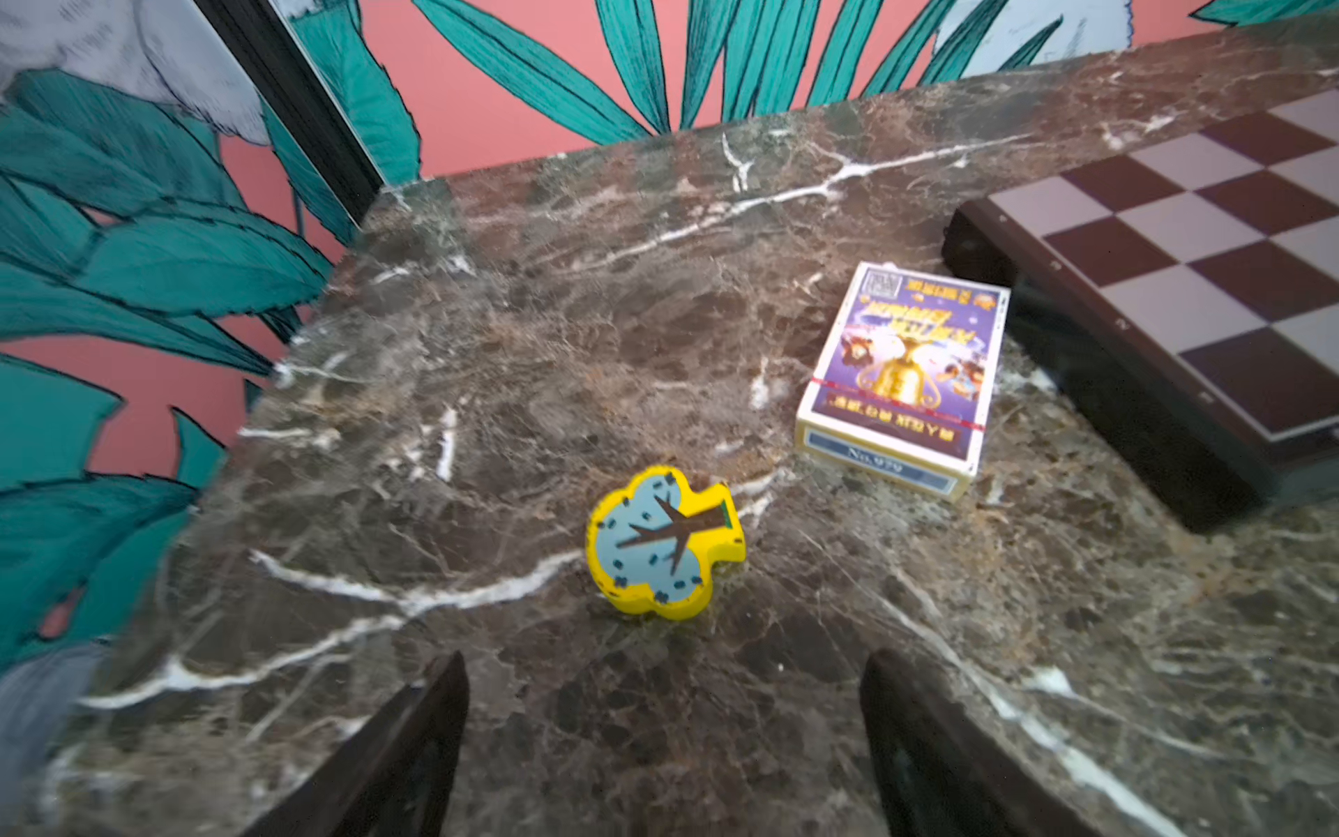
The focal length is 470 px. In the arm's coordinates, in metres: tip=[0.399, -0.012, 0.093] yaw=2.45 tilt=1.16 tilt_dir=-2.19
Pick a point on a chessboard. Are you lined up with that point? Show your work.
Chessboard: at (1169, 251)
Spot straight below the gripper: (694, 721)
Gap right in the image ≈ 0.191 m
Gap up in the image ≈ 0.131 m
Image right, in the arm's axes = (cos(yaw), sin(yaw)) = (cos(2.45), sin(2.45)) = (-0.770, 0.638)
Image up, in the arm's axes = (-sin(yaw), cos(yaw)) = (-0.638, -0.770)
Move = gap right × image right + gap up × image up = 0.191 × (-0.770, 0.638) + 0.131 × (-0.638, -0.770) = (-0.231, 0.021) m
New position = tip + move = (0.399, -0.012) + (-0.231, 0.021) = (0.168, 0.009) m
Length of the move = √((-0.231)² + 0.021²) = 0.232 m
Lined up (within 0.02 m)? 0.232 ≥ 0.02, so no
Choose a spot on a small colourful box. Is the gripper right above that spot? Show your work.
Small colourful box: at (895, 405)
Spot straight below the gripper: (694, 721)
Gap right in the image ≈ 0.081 m
Gap up in the image ≈ 0.087 m
Image right, in the arm's axes = (cos(yaw), sin(yaw)) = (cos(2.45), sin(2.45)) = (-0.770, 0.638)
Image up, in the arm's axes = (-sin(yaw), cos(yaw)) = (-0.638, -0.770)
Move = gap right × image right + gap up × image up = 0.081 × (-0.770, 0.638) + 0.087 × (-0.638, -0.770) = (-0.118, -0.015) m
New position = tip + move = (0.399, -0.012) + (-0.118, -0.015) = (0.281, -0.027) m
Length of the move = √((-0.118)² + (-0.015)²) = 0.119 m
Lined up (within 0.02 m)? 0.119 ≥ 0.02, so no
